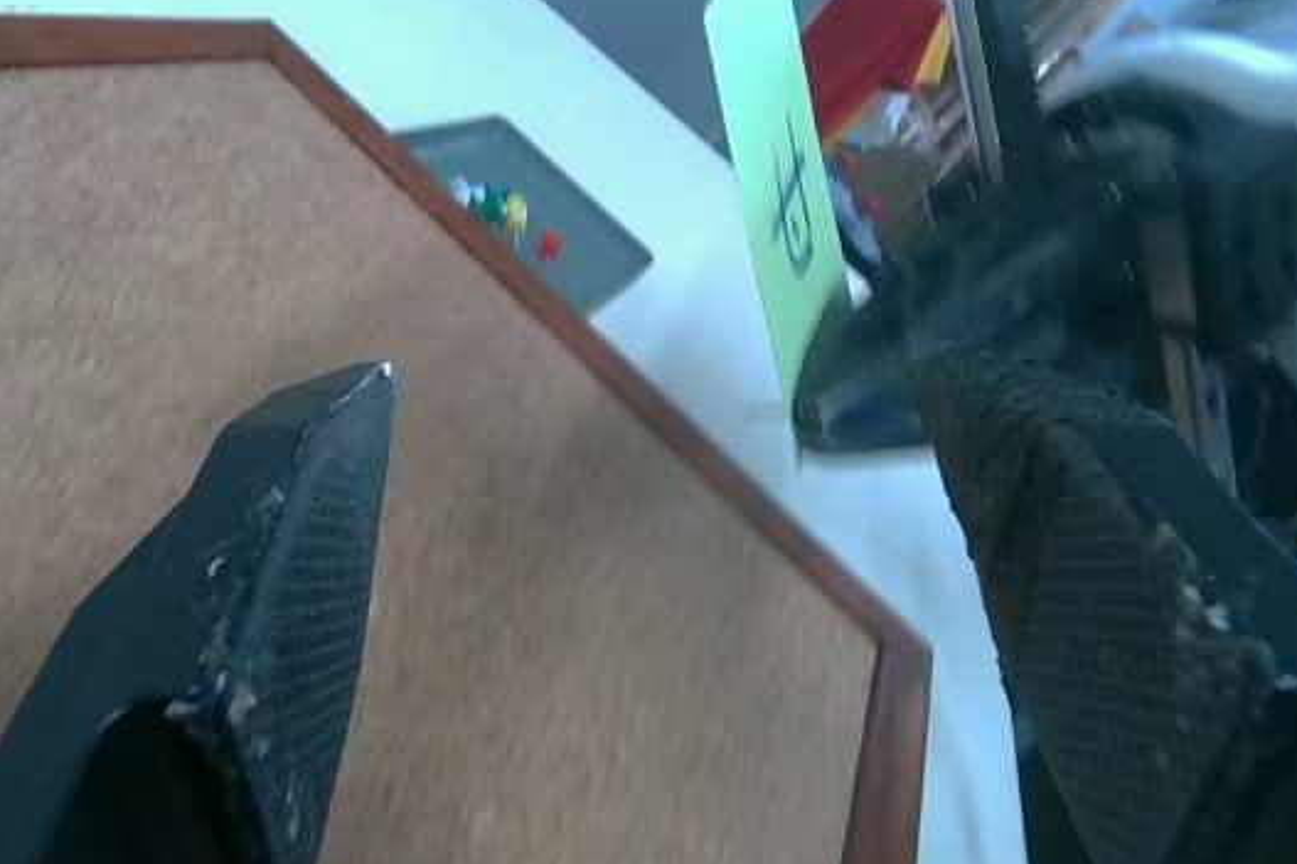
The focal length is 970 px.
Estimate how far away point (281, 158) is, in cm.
27.0
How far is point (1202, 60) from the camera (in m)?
0.16
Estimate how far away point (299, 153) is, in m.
0.28
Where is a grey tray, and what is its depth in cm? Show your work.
Location: (483, 151)
Edges: (445, 125), (622, 289)
Size in pixels = √((622 - 445)² + (289 - 125)²) = 241 px
Real size ≈ 9.7 cm
Distance from the camera = focal length × real size / size in pixels = 970 × 9.7 / 241 = 39.0 cm
